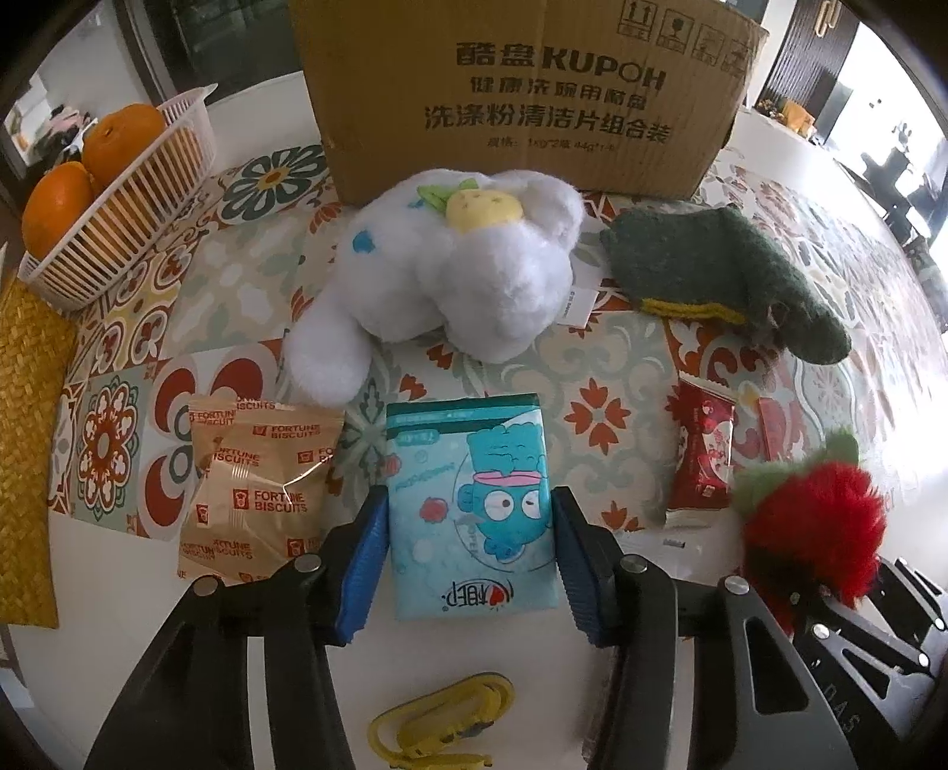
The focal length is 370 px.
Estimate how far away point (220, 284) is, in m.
0.17
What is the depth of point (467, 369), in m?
0.15
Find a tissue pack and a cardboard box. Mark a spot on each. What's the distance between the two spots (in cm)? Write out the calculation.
Tissue pack: pixel (470, 504), depth ≈ 10.5 cm
Cardboard box: pixel (522, 95), depth ≈ 12.2 cm
Difference across the image ≈ 17.3 cm
Depth difference = 12.2 - 10.5 = 1.7 cm
Total distance = sqrt(difference across the image^2 + depth difference^2) = sqrt(17.3^2 + 1.7^2) = 17.4 cm
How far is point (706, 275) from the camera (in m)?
0.15
